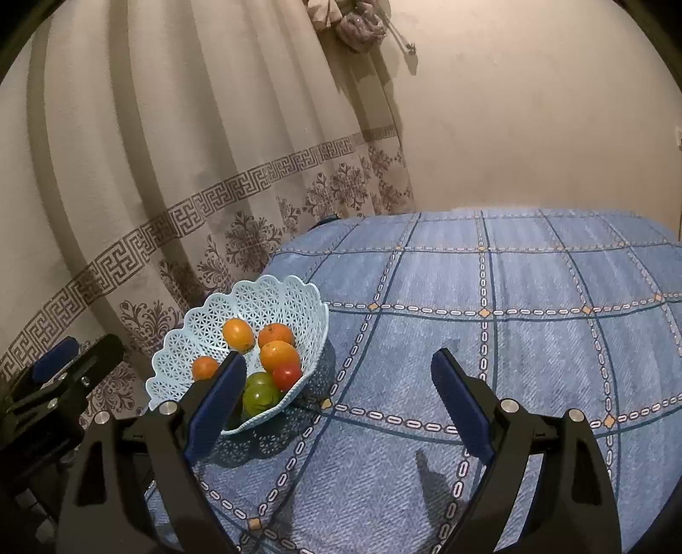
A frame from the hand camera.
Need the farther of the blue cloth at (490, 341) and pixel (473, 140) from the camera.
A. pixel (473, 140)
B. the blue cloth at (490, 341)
A.
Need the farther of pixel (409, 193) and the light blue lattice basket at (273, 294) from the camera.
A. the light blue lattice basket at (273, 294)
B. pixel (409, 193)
B.
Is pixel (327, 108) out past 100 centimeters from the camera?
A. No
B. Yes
A.
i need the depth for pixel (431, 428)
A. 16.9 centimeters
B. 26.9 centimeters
A.
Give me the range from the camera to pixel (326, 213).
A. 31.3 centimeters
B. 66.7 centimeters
B.
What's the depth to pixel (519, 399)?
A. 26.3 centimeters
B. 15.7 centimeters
B.
